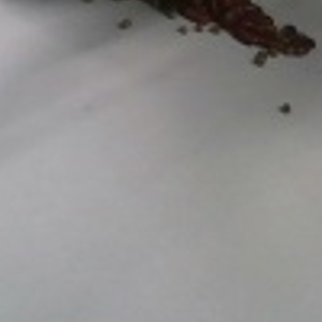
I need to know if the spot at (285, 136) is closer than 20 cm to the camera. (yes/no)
No
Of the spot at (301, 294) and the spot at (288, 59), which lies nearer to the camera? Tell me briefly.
The spot at (301, 294), it seems.
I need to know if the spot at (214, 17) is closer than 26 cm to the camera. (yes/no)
No
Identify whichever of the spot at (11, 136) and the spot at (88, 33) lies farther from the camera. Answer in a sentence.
It would be the spot at (88, 33).
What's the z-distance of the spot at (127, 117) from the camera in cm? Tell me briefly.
28.5 cm, roughly.
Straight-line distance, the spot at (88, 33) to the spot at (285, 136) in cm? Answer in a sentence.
My estimate is 9.8 cm.
